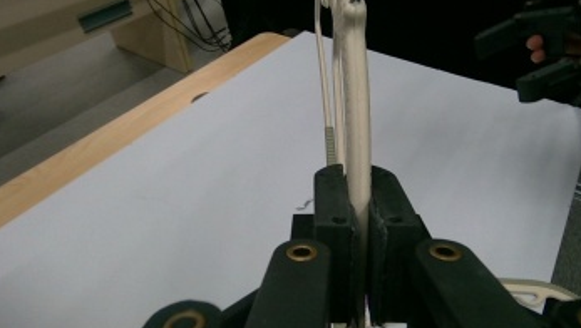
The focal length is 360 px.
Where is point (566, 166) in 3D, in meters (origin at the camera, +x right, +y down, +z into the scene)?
(0.330, 0.003, 0.410)

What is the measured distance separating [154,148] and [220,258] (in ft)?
0.663

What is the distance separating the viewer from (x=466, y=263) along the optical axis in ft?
0.207

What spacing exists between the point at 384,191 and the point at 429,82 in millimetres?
523

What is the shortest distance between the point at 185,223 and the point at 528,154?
414 millimetres

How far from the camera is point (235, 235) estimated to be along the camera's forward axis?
1.242ft

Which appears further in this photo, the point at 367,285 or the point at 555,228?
the point at 555,228

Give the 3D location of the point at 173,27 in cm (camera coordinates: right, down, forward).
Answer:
(-52.3, -61.2, 168.0)

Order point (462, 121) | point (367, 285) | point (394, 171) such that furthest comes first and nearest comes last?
point (462, 121) → point (394, 171) → point (367, 285)

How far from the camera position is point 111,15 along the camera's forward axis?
1475 millimetres

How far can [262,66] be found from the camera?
0.625 metres

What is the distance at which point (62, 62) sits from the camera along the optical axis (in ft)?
6.497

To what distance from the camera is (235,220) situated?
39.3cm

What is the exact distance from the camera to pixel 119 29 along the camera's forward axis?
1.964 metres

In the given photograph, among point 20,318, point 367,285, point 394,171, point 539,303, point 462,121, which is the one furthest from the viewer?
point 462,121

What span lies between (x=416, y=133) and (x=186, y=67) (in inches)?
61.67

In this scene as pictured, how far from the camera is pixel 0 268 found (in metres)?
0.370

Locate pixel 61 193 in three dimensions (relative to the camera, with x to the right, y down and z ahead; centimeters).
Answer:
(-26.7, 3.5, 43.8)

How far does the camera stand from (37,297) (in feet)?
1.130

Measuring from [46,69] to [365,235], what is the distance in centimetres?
229.9

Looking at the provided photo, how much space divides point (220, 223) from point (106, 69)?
1809 mm

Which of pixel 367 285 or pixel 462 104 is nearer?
pixel 367 285

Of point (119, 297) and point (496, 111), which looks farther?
point (496, 111)
